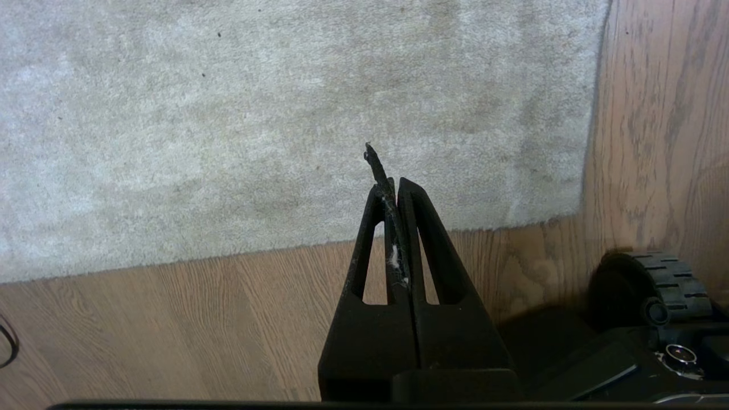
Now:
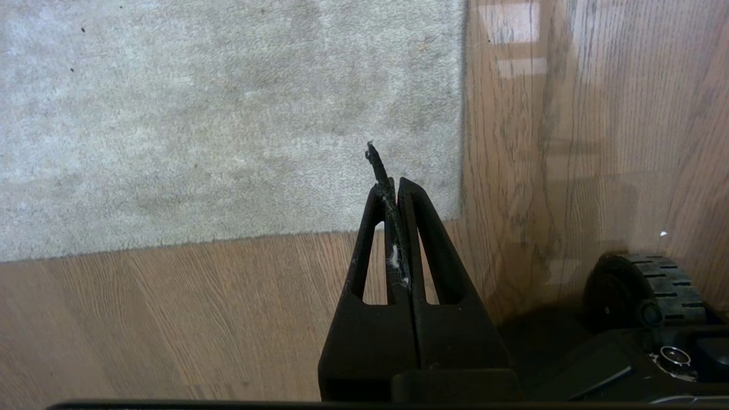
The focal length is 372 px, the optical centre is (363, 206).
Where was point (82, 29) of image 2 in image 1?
[218, 34]
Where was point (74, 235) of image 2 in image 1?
[188, 241]
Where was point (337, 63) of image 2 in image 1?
[473, 60]
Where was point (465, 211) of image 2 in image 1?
[584, 206]
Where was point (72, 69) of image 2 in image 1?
[203, 74]
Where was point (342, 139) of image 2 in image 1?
[471, 137]
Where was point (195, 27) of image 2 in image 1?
[332, 27]
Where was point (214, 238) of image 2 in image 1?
[328, 240]
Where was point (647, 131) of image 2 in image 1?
out of view
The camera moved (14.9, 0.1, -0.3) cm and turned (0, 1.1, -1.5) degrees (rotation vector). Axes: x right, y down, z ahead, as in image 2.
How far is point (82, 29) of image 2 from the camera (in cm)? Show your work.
In image 1: (218, 34)
Lens distortion: small
Corrected for the turn = (218, 34) rotated by (0, -1.1, 1.5) degrees = (214, 29)
Parallax in x = 214 - 82 = 132 px
Pixels from centre = 214 - 363 = -149 px
Depth = (focal length × move right - pixels from centre × move ahead) / parallax = (372 × 14.9 - (-149) × (-0.3)) / 132 = (5542.8 - 44.7) / 132 = 5498.1 / 132 = 41.7 cm
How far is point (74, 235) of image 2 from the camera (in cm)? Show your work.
In image 1: (188, 241)
Lens distortion: small
Corrected for the turn = (188, 241) rotated by (0, -1.1, 1.5) degrees = (178, 237)
Parallax in x = 178 - 74 = 104 px
Pixels from centre = 178 - 363 = -185 px
Depth = (focal length × move right - pixels from centre × move ahead) / parallax = (372 × 14.9 - (-185) × (-0.3)) / 104 = (5542.8 - 55.5) / 104 = 5487.3 / 104 = 52.8 cm
